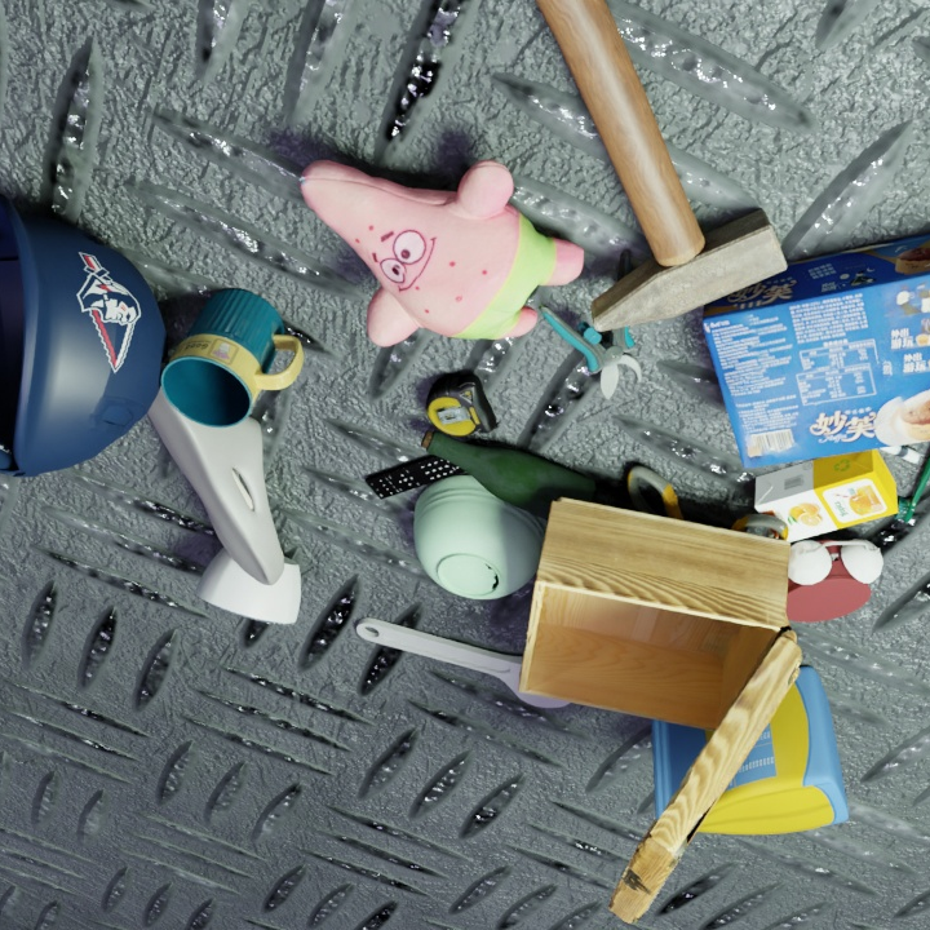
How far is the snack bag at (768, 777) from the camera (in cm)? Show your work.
Opposite edges: (653, 752), (838, 752)
Physical size across the line of sight ≈ 20.7 cm
Size in the image = 838 − 653 = 185 px
Focal length ≈ 1190 px
Depth = focal length × physical size ÷ size in the image = 1190 × 20.7 ÷ 185 = 133.2 cm
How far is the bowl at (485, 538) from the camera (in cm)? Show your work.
Opposite edges: (413, 537), (542, 537)
Physical size across the line of sight ≈ 13.5 cm
Size in the image = 542 − 413 = 129 px
Depth = focal length × physical size ÷ size in the image = 1190 × 13.5 ÷ 129 = 124.5 cm
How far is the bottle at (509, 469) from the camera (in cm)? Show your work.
Opposite edges: (430, 432), (592, 500)
Physical size across the line of sight ≈ 17.2 cm
Size in the image = √((592 − 430)² + (500 − 432)²) = 176 px
Depth = focal length × physical size ÷ size in the image = 1190 × 17.2 ÷ 176 = 116.3 cm
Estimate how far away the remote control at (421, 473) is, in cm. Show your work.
Opposite edges: (370, 489), (455, 464)
Physical size across the line of sight ≈ 9.0 cm
Size in the image = √((455 − 370)² + (489 − 464)²) = 89 px
Depth = focal length × physical size ÷ size in the image = 1190 × 9.0 ÷ 89 = 120.3 cm
